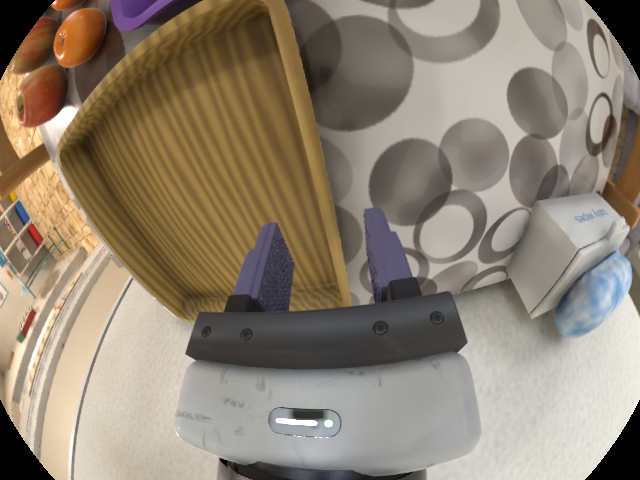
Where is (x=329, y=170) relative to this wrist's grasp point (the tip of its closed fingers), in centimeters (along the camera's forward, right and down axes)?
(4.2, 0.5, -5.8)

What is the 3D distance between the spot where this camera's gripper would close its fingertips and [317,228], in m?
0.08

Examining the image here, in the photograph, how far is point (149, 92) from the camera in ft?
0.36

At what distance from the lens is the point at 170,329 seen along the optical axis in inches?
15.28

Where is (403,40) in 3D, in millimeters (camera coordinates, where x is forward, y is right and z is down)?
(98, 59, -141)

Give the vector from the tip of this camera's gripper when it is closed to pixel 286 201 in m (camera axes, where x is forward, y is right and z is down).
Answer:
(0.059, -0.033, -0.034)

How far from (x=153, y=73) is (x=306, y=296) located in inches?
11.68

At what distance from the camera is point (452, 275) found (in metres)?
0.27

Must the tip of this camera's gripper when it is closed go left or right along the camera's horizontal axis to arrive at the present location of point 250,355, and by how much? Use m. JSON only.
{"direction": "left", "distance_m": 0.025}

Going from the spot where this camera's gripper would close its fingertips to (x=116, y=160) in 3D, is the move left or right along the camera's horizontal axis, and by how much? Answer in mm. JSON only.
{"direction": "left", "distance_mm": 225}

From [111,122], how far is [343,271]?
0.28 m

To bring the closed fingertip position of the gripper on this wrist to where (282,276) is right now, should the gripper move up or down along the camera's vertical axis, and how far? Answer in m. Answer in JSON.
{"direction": "down", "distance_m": 0.020}

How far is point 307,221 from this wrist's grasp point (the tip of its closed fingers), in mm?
77

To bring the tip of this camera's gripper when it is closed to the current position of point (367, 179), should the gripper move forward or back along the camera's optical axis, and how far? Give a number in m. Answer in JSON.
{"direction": "forward", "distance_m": 0.047}

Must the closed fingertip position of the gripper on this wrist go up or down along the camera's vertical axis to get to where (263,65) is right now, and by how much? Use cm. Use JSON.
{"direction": "up", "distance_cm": 12.1}

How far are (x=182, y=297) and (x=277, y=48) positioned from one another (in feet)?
1.13

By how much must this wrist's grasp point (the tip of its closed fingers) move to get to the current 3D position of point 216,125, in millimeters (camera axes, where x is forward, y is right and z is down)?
(10, -86, -91)

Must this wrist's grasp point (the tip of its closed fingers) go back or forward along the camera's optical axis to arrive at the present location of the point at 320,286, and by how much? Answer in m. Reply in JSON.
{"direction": "forward", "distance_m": 0.143}

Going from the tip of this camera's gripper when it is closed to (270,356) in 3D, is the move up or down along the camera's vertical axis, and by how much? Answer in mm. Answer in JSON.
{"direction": "down", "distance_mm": 35}

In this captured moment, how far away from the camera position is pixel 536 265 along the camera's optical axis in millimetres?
183
